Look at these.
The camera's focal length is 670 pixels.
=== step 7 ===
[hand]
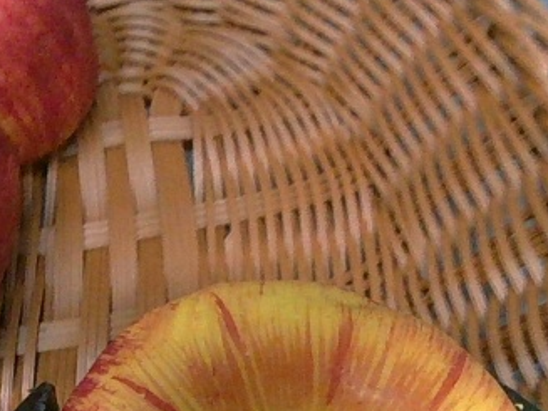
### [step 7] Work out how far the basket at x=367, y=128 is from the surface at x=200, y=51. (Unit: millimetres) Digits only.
62

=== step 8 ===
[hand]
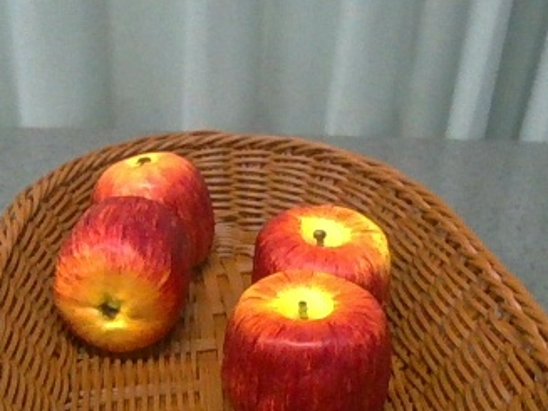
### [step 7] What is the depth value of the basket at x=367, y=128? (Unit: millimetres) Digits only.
214

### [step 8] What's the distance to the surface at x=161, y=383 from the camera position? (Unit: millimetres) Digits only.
304

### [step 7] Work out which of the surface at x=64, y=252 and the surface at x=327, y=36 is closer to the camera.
surface at x=64, y=252

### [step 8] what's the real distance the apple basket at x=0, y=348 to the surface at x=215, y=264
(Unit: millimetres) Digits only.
167

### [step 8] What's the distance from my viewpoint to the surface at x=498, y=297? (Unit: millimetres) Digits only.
298

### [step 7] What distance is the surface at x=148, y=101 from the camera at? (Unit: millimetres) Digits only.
222

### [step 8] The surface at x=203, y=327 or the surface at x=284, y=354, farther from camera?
surface at x=203, y=327

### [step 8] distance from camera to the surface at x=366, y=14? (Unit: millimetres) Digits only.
631

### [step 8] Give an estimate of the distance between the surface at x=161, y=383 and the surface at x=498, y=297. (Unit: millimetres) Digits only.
154

